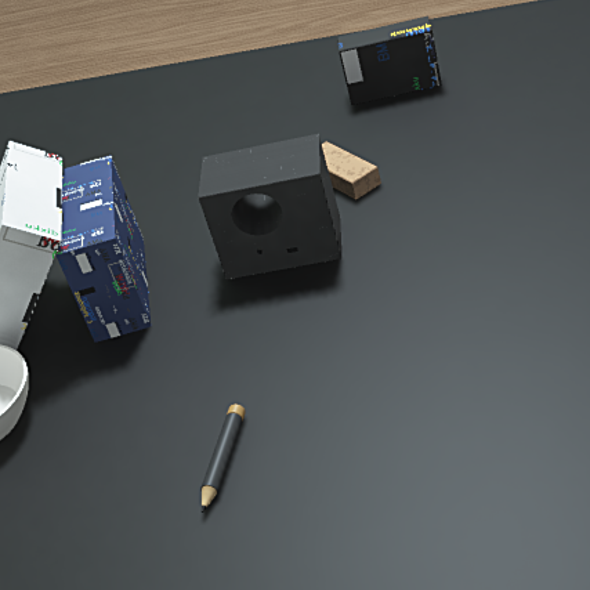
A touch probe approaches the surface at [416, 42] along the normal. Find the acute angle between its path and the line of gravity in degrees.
89
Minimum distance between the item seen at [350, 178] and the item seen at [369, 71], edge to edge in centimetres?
8.8
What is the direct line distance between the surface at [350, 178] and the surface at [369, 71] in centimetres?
15.8
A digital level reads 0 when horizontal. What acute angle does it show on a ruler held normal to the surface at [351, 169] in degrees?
90
